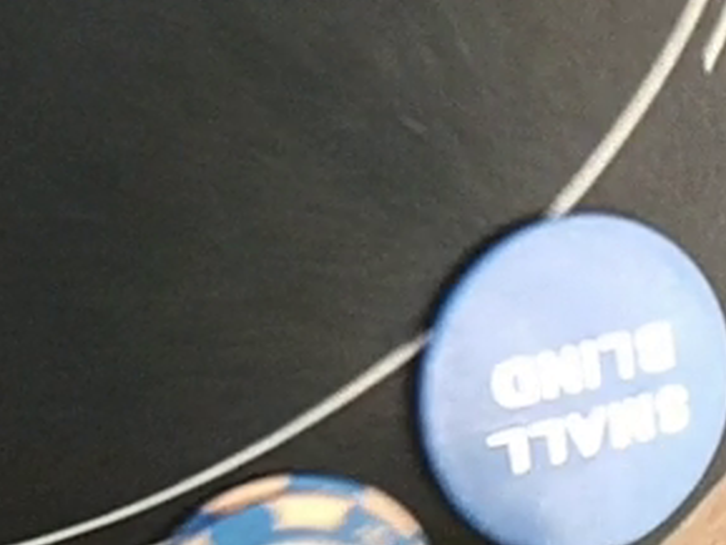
The estimated depth of the spot at pixel (94,94) from the camera is 10.6 cm.
The spot at pixel (697,71) is at a depth of 12.2 cm.
The camera's distance to the spot at pixel (224,259) comes out to 11.0 cm.
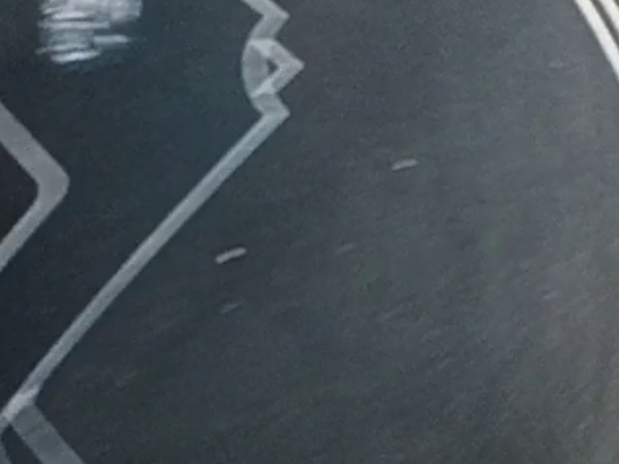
The estimated depth of the spot at pixel (586,357) from the camera is 10.5 cm.
The spot at pixel (69,457) is at a depth of 10.6 cm.
The camera's distance to the spot at pixel (371,222) comes out to 11.1 cm.
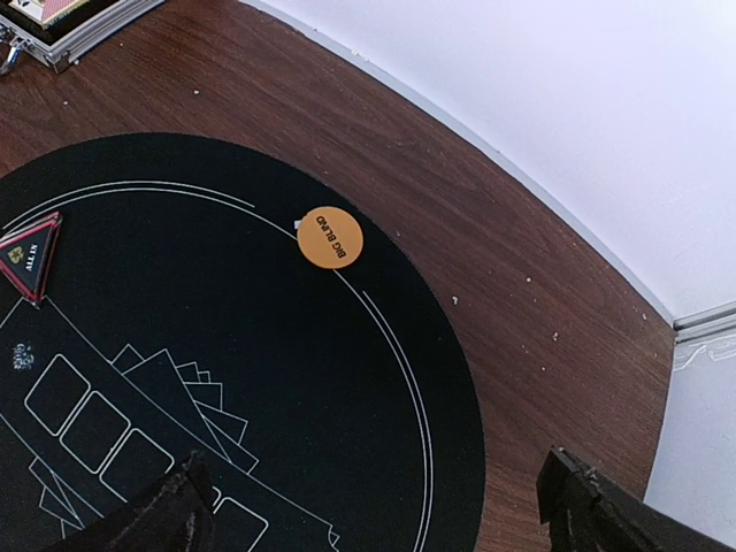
The estimated depth of the spot at pixel (336,222) from the camera is 28.6 cm.
The spot at pixel (140,253) is at a depth of 23.3 cm.
The camera's distance to the spot at pixel (375,389) comes out to 26.0 cm.
